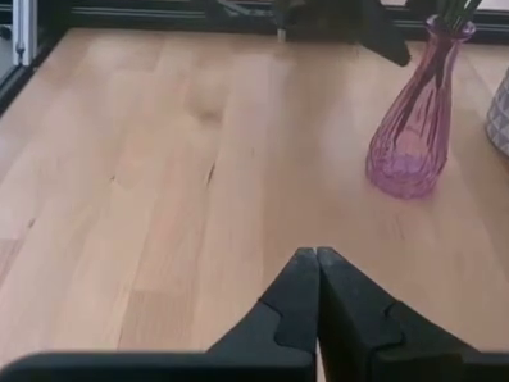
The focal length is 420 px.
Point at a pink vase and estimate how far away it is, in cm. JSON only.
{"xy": [407, 158], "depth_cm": 34.7}
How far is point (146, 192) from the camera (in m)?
0.36
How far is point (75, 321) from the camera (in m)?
0.28
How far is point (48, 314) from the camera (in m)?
0.28
